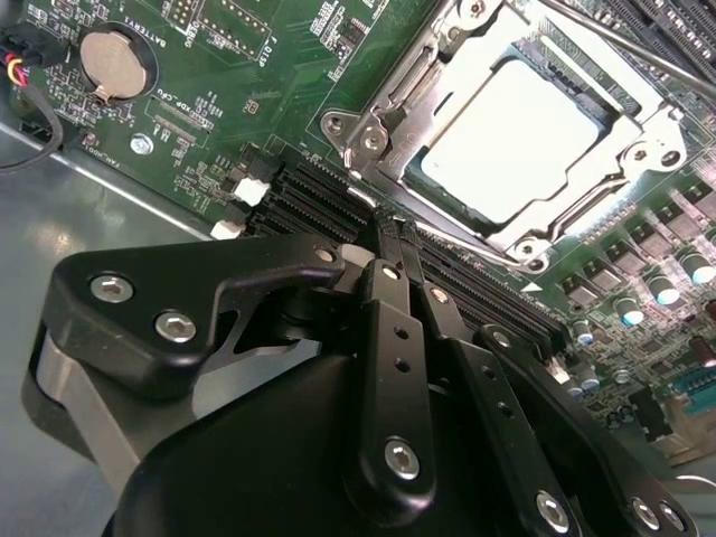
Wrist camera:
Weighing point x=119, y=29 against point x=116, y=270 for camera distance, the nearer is point x=116, y=270.
